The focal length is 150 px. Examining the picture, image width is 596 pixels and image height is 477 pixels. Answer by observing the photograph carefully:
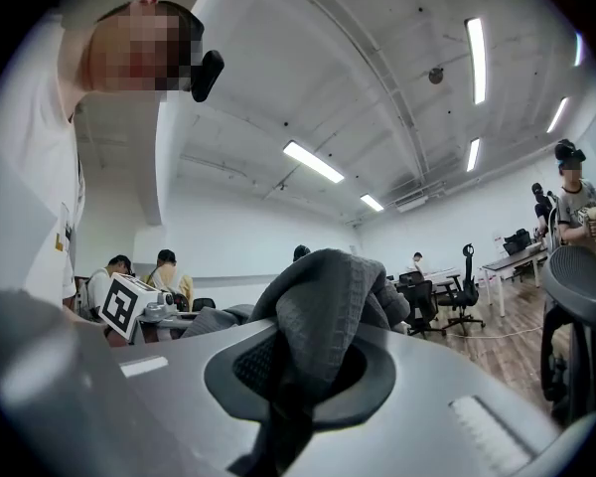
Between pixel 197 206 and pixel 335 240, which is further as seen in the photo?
pixel 335 240

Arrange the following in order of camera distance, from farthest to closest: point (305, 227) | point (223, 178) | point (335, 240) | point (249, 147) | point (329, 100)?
point (335, 240), point (305, 227), point (223, 178), point (249, 147), point (329, 100)

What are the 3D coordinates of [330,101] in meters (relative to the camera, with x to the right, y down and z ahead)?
(0.447, -1.973, 1.710)

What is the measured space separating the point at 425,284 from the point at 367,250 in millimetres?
3885

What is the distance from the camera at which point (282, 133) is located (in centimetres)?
208.9

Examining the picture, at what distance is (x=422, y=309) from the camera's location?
61.99 inches

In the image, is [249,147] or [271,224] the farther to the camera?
[271,224]

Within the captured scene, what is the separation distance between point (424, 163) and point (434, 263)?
284.7cm

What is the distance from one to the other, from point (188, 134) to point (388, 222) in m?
5.710

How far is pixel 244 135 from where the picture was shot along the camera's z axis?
197.7cm

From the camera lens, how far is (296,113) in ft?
6.071

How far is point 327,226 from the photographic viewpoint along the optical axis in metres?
4.509

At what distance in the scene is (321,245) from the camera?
4099 millimetres

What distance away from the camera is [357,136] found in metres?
2.313

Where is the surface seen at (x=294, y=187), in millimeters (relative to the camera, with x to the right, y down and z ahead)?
(-84, -1175, 3363)

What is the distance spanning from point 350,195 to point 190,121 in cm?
395.2

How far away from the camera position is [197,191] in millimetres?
2379

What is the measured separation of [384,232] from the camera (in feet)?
15.739

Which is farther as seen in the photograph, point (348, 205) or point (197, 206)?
point (348, 205)

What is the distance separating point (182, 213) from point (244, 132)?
1.620 meters

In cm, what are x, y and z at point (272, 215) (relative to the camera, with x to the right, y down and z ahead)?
(-56.8, -52.1, 332.7)

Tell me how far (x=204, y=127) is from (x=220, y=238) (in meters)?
1.756

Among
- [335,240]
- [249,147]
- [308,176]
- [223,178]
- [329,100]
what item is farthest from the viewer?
[335,240]
